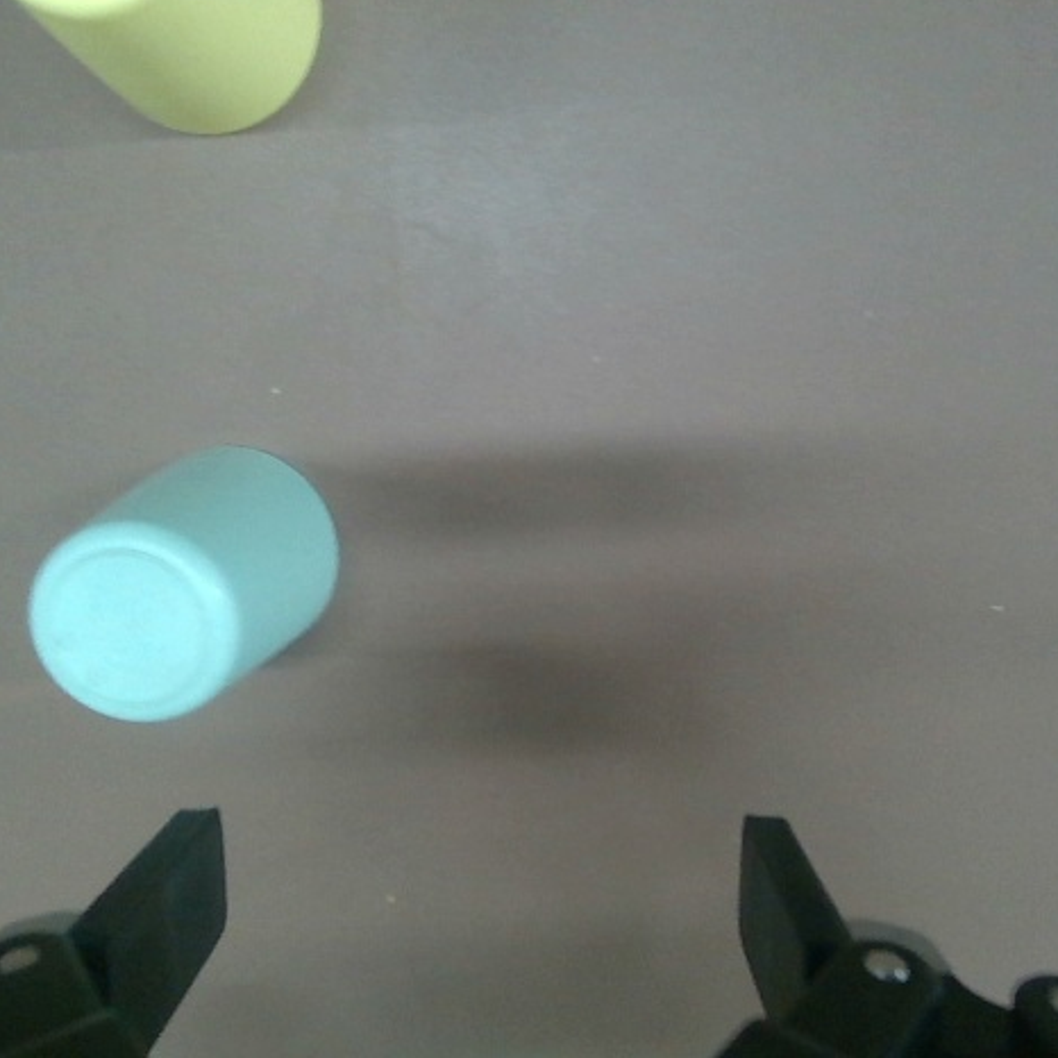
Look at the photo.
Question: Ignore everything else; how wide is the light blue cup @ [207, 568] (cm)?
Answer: 6.0 centimeters

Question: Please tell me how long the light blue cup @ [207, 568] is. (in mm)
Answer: 101 millimeters

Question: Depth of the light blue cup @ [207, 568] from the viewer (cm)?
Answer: 23.0 centimeters

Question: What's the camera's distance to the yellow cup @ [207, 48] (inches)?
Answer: 9.3 inches

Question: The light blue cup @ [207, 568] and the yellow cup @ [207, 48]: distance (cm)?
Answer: 14.0 centimeters

